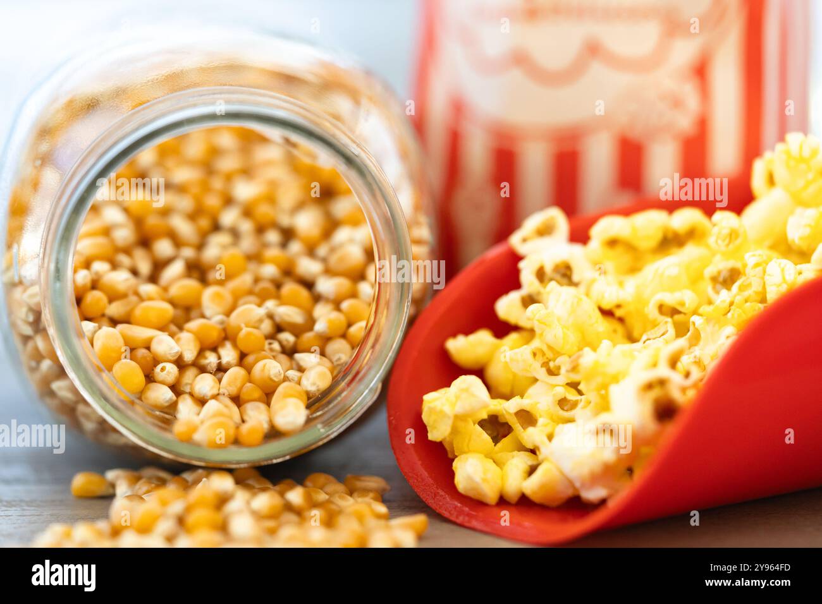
Query: Given the popcorn at column 541, row 232 and the pile of corn kernel at column 233, row 513, return the one farther from the camera.
Result: the popcorn
Query: How wide must the gripper open to fit around the jar mouth opening at column 270, row 126? I need it in m.
Result: about 0.074 m
Query: Can you estimate how long the pile of corn kernel at column 233, row 513 is? I need it in m.
Result: about 0.072 m
Query: How far apart are the popcorn at column 541, row 232 and the pile of corn kernel at column 233, row 513 in real space, point to point? I need it in m.
Result: about 0.099 m
